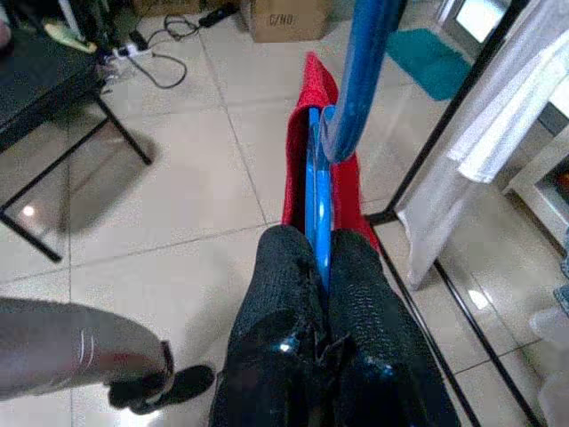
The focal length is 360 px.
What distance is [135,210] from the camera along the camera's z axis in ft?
3.328

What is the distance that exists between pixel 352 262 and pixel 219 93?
1358 millimetres

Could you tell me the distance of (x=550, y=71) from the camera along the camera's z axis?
436 mm

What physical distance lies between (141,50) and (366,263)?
1.616 metres

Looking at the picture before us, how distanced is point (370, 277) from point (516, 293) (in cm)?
117.9

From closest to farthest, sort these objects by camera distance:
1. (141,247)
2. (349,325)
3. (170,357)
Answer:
(349,325), (170,357), (141,247)

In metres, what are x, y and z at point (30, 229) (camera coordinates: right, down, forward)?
(-0.668, 0.050, 0.944)

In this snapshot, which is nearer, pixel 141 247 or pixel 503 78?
pixel 503 78

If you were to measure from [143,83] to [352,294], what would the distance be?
147.1 centimetres

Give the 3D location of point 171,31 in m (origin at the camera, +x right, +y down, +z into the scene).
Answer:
(-0.475, -0.771, 1.524)

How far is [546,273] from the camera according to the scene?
42.52 inches

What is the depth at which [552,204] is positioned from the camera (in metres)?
1.087

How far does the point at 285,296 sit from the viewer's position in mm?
65

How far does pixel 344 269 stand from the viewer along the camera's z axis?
74 millimetres

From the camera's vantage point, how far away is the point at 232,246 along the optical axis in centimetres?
98.8

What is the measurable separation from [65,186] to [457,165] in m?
1.023

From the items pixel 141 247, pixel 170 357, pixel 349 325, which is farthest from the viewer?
pixel 141 247

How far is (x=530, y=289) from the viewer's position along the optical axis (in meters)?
1.035

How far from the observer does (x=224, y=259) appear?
96.3 centimetres

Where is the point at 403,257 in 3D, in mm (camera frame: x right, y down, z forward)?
(350, 136, 1017)

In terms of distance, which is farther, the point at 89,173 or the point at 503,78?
the point at 89,173

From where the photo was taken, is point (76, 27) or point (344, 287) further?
point (76, 27)

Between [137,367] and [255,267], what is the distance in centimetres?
46.0
